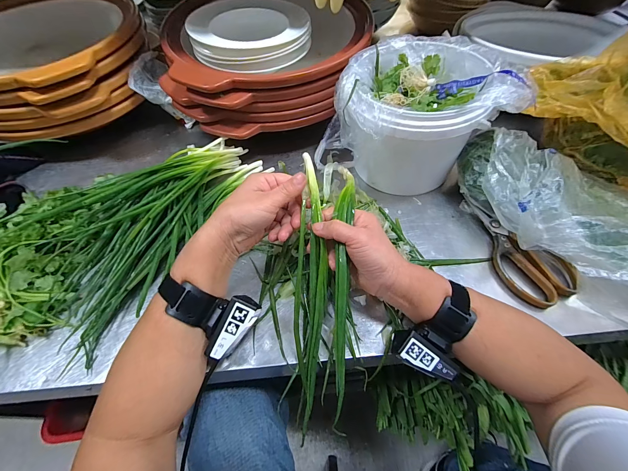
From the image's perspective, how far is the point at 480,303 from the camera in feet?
0.99

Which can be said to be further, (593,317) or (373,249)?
(593,317)

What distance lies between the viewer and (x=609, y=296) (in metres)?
0.33

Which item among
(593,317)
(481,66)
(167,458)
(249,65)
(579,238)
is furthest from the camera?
(249,65)

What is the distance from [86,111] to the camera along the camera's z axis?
472 millimetres

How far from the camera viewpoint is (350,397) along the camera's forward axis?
100.2cm

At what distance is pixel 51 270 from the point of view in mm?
387

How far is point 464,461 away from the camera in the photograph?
560 millimetres

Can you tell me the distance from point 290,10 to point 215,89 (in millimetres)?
224

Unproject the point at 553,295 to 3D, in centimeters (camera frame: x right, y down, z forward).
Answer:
(31.0, 7.8, 36.7)

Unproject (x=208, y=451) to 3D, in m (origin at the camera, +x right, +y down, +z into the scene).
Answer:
(-0.135, 0.275, 0.359)

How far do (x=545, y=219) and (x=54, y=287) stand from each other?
2.002 ft

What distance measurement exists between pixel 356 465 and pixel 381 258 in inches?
37.25

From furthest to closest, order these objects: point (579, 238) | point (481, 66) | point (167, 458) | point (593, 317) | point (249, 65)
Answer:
1. point (249, 65)
2. point (481, 66)
3. point (593, 317)
4. point (579, 238)
5. point (167, 458)

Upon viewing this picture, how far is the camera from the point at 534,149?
35.7 centimetres

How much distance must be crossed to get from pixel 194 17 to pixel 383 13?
52.9 centimetres

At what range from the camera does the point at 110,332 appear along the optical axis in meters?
0.35

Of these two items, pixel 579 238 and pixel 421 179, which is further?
pixel 421 179

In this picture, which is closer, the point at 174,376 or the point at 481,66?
the point at 174,376

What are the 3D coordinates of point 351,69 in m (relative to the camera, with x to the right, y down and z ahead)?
(0.055, -0.242, 0.410)

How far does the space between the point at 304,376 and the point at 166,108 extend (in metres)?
0.57

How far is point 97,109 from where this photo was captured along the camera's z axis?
486 mm

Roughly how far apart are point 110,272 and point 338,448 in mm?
926
